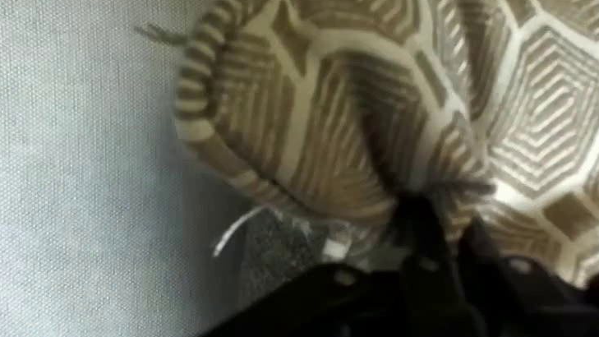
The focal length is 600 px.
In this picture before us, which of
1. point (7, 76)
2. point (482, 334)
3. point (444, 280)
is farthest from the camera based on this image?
point (7, 76)

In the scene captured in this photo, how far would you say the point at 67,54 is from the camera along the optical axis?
0.846 ft

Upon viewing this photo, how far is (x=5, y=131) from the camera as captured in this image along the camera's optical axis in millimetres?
244

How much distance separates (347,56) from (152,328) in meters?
0.182

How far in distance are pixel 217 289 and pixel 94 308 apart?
57 mm

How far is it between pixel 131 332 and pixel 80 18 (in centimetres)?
13.8

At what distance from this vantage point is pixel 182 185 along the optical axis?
0.927 feet

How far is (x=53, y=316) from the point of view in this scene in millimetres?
252

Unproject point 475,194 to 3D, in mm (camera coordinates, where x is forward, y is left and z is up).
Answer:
(147, -43, -6)

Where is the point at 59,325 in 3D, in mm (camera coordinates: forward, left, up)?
(253, 100, -66)

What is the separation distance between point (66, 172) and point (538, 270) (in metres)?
0.199

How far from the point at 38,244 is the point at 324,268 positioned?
0.172m

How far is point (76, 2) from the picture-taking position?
26.1 cm

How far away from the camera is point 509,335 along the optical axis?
0.120 meters

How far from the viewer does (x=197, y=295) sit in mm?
285

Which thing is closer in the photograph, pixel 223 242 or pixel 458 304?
pixel 458 304

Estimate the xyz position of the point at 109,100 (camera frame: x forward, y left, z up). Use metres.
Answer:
(0.267, 0.083, 0.029)

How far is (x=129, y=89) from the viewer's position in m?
0.271

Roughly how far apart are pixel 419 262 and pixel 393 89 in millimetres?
41

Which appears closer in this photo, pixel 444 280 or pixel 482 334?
pixel 482 334

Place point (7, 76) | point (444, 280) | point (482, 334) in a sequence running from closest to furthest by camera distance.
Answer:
point (482, 334), point (444, 280), point (7, 76)

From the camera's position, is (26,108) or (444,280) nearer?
(444,280)

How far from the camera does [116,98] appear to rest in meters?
0.268
